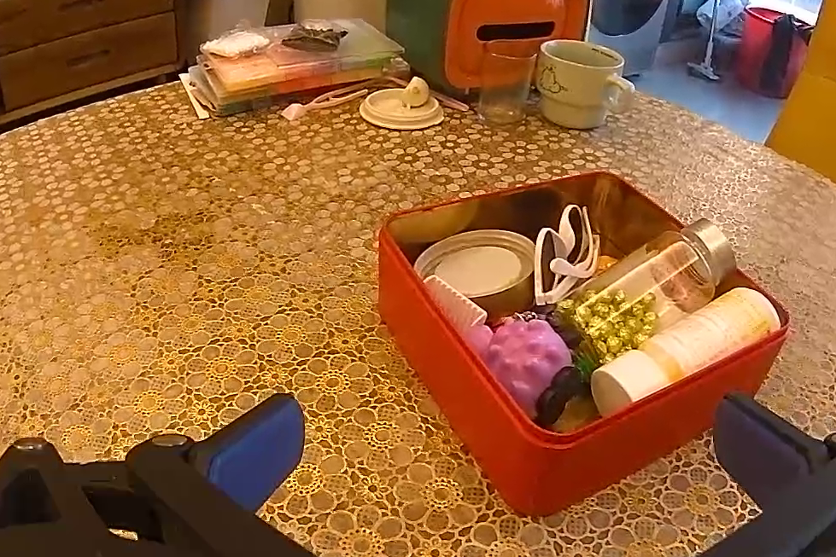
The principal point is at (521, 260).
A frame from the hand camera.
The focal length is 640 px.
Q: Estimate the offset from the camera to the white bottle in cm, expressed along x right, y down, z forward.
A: 9.1, 5.2, 31.5
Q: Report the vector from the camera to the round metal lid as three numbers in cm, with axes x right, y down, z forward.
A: -1.9, 1.2, 38.9
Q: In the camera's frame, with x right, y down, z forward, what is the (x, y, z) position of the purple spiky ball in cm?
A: 0.8, 5.3, 30.5
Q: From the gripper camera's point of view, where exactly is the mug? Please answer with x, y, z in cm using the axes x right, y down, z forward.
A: 7.1, -16.2, 62.0
